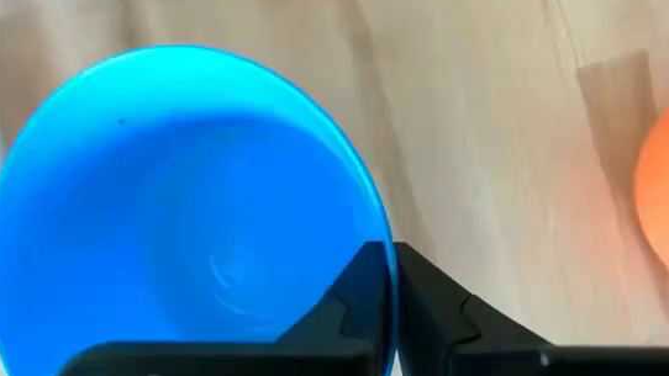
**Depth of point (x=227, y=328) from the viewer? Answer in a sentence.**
Point (x=227, y=328) has a depth from the camera of 137 millimetres.

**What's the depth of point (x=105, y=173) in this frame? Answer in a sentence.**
Point (x=105, y=173) has a depth from the camera of 128 millimetres.

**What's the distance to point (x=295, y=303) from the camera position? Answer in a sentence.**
The distance between the lens and point (x=295, y=303) is 135 millimetres.

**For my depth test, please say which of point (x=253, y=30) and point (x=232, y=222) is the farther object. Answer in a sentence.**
When point (x=253, y=30) and point (x=232, y=222) are compared by camera distance, the farther is point (x=253, y=30).

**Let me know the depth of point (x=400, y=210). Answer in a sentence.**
The depth of point (x=400, y=210) is 164 millimetres.

